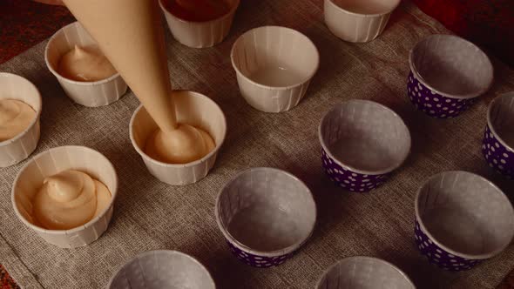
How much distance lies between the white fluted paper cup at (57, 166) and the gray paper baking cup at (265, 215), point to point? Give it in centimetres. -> Close to 13.1cm.
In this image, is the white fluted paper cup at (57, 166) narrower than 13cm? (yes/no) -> Yes.
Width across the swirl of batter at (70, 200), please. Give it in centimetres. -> It's about 4.6cm across.
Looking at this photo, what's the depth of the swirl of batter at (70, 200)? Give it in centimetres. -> Maybe 54.5cm.
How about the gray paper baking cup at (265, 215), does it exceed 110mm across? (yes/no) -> No.
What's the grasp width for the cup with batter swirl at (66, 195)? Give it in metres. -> I'd say 0.063m.
